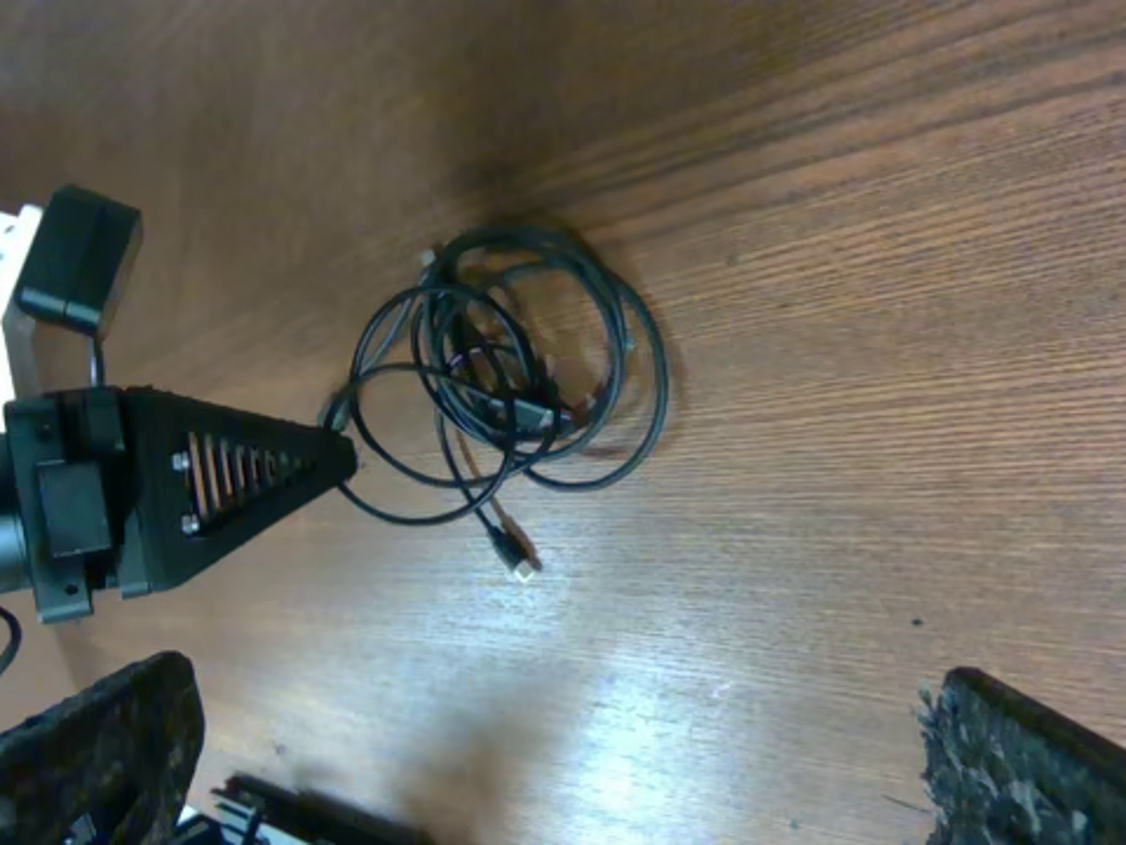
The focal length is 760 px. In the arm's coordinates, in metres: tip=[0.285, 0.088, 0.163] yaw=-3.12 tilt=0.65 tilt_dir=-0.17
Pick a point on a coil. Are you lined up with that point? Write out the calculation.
Coil: pixel (510, 386)
Where the gripper would land if it went straight down: (921, 400)
Gap right in the image ~ -0.159 m
Gap up in the image ~ -0.022 m
Image right, in the arm's axes = (cos(yaw), sin(yaw)) = (cos(-3.12), sin(-3.12)) = (-1.000, -0.022)
Image up, in the arm's axes = (-sin(yaw), cos(yaw)) = (0.022, -1.000)
Move = gap right * image right + gap up * image up = -0.159 * (-1.000, -0.022) + (-0.022) * (0.022, -1.000) = (0.159, 0.025) m
Goal = tip + move = (0.285, 0.088) + (0.159, 0.025) = (0.444, 0.113) m
Distance to move = sqrt(0.159**2 + 0.025**2) = 0.161 m
Lined up (within 0.02 m)? 0.161 >= 0.02, so no
